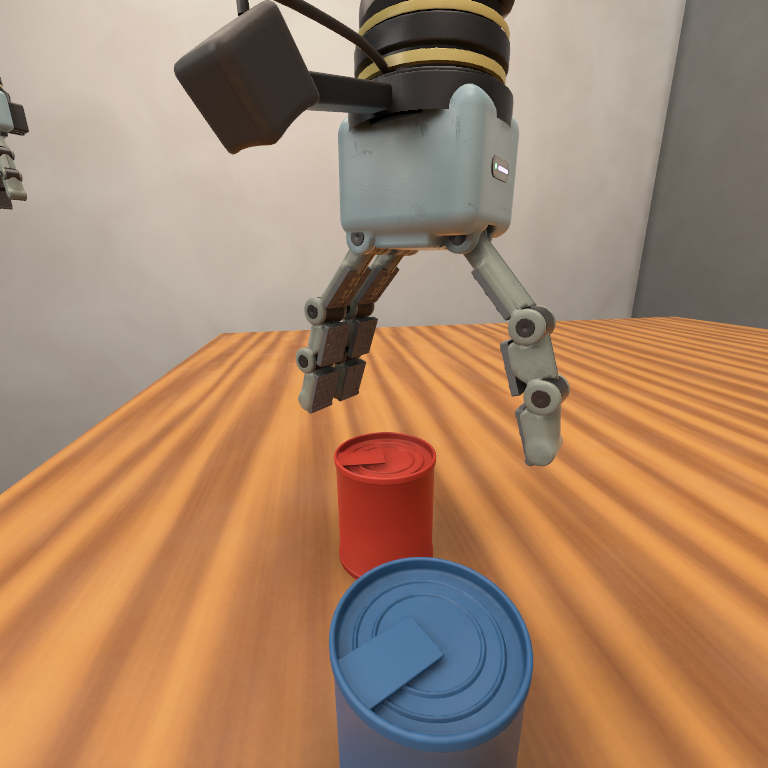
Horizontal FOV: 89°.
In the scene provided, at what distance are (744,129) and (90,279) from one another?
7.868ft

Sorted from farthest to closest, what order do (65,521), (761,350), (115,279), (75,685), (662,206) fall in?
(662,206)
(115,279)
(761,350)
(65,521)
(75,685)

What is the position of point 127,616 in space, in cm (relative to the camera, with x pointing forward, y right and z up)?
(17.5, -11.6, -10.5)

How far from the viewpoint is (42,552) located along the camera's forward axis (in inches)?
8.47

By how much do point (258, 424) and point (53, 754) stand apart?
0.276 metres

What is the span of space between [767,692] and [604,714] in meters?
0.064

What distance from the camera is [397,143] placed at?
152 millimetres

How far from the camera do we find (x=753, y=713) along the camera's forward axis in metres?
0.135

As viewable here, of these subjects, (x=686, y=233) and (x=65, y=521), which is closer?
(x=65, y=521)

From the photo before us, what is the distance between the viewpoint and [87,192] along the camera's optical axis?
1.356 metres

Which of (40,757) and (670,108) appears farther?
(670,108)

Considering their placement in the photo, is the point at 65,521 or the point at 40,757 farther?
the point at 65,521

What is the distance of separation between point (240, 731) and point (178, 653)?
4.5cm

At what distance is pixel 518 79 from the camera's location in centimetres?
149.9

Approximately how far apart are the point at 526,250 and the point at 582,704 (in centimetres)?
179.5

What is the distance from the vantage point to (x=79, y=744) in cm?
12.8

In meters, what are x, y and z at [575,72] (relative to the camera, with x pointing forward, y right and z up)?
(1.528, 0.756, 1.229)

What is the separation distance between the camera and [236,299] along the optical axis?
1541 millimetres

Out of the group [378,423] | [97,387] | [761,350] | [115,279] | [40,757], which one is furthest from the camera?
[97,387]

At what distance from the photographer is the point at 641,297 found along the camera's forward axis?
1.817 meters

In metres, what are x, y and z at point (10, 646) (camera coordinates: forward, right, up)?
(0.161, -0.156, -0.109)

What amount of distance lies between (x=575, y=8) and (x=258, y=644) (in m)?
2.154

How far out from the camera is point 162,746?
0.127m
